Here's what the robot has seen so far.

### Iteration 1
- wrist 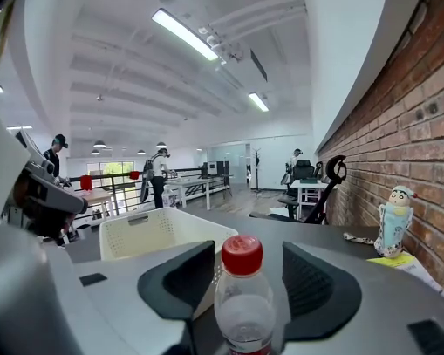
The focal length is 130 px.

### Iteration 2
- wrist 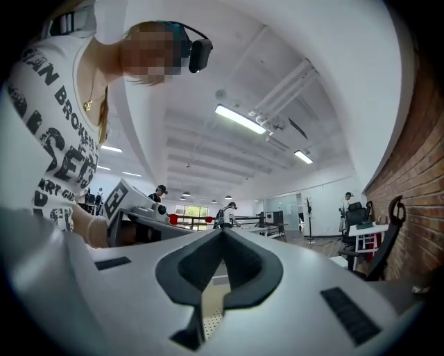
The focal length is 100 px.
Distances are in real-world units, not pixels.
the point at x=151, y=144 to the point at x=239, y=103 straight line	2.20 m
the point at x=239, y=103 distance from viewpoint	1.92 m
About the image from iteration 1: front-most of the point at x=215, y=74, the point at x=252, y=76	The point at x=252, y=76
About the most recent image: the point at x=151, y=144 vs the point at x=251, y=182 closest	The point at x=151, y=144
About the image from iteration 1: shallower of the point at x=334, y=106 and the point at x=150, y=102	The point at x=334, y=106
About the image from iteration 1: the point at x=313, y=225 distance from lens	0.50 m
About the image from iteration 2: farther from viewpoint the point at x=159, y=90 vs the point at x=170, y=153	The point at x=170, y=153
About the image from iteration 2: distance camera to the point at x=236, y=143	3.53 m
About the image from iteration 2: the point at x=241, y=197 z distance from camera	5.92 m
